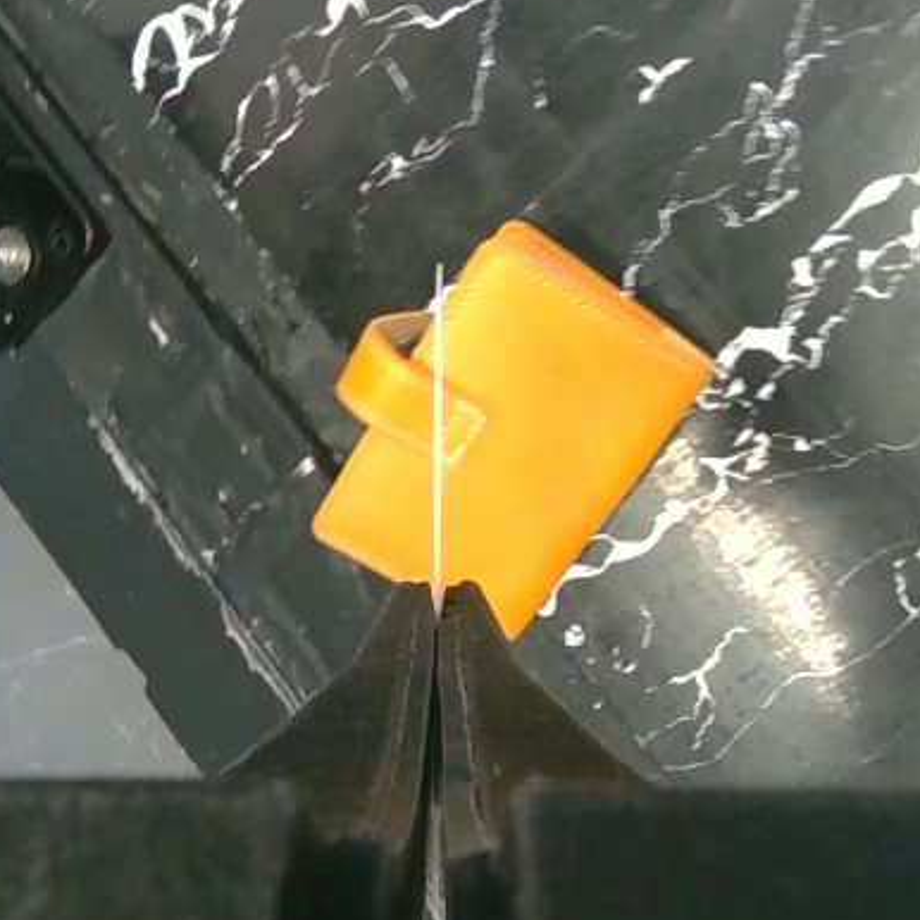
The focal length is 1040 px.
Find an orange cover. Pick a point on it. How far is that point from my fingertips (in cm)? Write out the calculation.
Where the fingertips would meet: pixel (436, 601), depth ~ 14.9 cm
Orange cover: pixel (570, 375), depth ~ 28.6 cm
Ahead = object depth - fingertip depth = 28.6 - 14.9 = 13.7 cm
Right of the fingertips ~ 3.5 cm
Down from the fingertips ~ -4.5 cm
Distance = sqrt(ahead**2 + right**2 + down**2) = sqrt(13.7**2 + 3.5**2 + (-4.5)**2) = 14.8 cm
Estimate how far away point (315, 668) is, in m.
0.37
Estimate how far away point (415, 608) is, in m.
0.13
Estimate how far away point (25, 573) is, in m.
0.42
